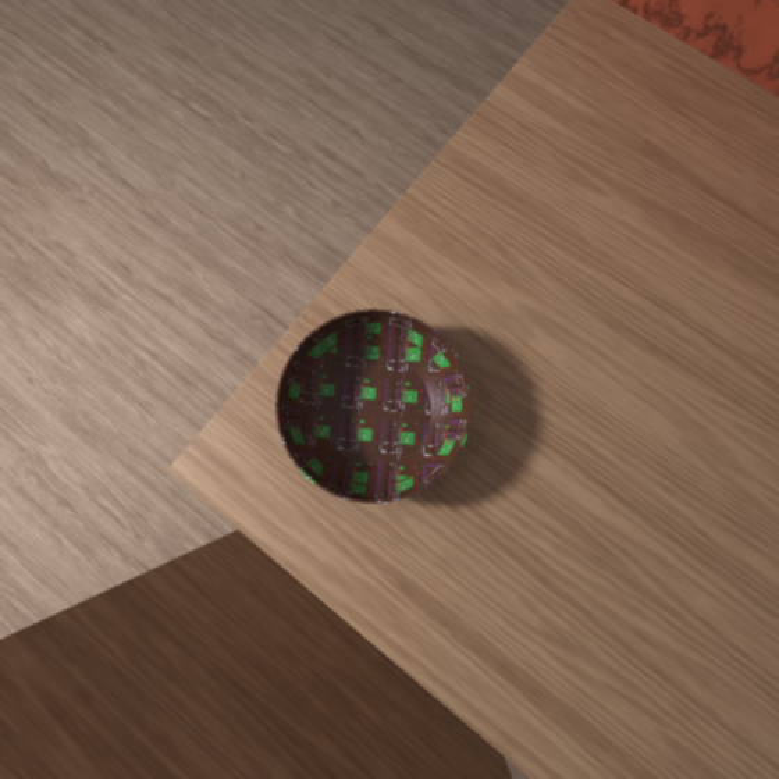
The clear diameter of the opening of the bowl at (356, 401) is 239 millimetres.
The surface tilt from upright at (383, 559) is 90°.
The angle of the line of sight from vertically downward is 10°.
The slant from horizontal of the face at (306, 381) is 49°.
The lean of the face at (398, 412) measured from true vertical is 90°.
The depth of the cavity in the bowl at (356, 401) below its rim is 70 millimetres.
